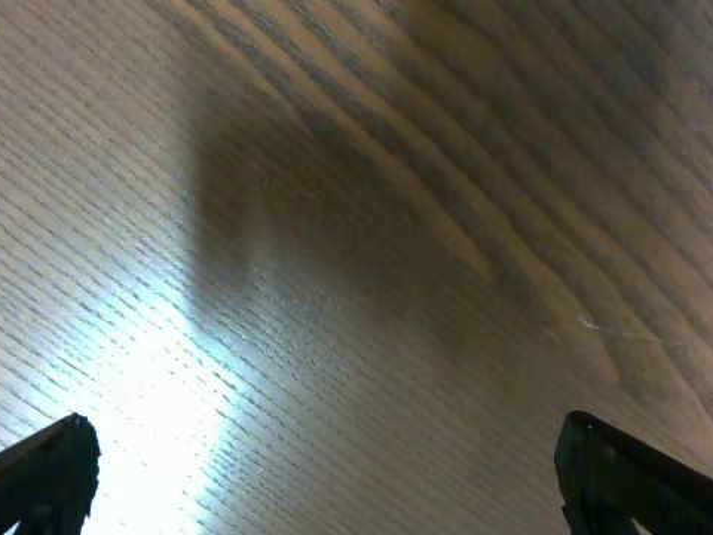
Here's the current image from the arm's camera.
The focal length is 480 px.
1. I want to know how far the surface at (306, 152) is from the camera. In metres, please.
Its depth is about 0.150 m.
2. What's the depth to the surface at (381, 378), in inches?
6.5 in.
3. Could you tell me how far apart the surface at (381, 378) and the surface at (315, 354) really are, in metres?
Roughly 0.024 m.
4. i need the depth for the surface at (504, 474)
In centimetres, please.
Roughly 18.0 cm.
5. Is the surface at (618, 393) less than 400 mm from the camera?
Yes.
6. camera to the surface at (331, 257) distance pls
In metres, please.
The camera is 0.157 m from the surface at (331, 257).
